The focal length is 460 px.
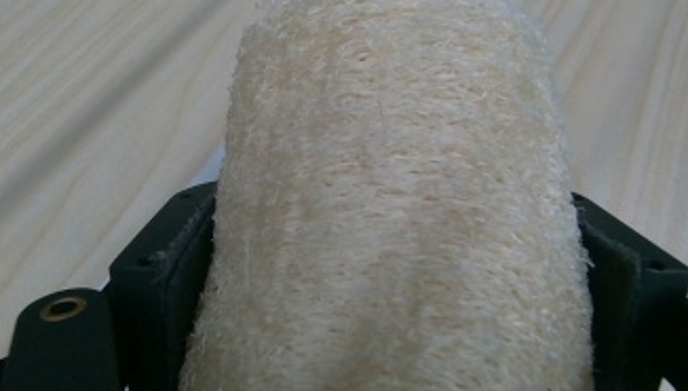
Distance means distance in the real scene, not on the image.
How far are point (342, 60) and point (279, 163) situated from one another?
0.017 metres

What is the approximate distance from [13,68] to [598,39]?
0.226m

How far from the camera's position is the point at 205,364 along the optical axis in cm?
6.1

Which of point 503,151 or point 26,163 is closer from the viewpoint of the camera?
point 503,151

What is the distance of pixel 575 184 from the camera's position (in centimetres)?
15.1

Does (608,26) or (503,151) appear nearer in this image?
(503,151)

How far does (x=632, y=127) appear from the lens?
0.160 m

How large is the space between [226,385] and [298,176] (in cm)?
2.8

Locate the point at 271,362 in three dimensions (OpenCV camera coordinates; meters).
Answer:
(-0.009, 0.020, 0.054)

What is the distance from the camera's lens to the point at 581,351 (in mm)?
63

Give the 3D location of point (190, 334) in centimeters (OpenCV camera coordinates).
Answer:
(-2.3, 2.1, 7.0)

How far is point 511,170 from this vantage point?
0.063 meters

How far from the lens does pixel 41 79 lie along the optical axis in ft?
0.550

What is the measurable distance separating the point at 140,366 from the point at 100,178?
10.2cm

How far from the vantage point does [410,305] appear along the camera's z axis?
0.054 meters

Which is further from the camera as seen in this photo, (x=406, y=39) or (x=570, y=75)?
(x=570, y=75)

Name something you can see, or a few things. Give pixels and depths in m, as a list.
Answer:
- loofah sponge (393, 216): 0.058 m

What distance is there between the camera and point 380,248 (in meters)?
0.057
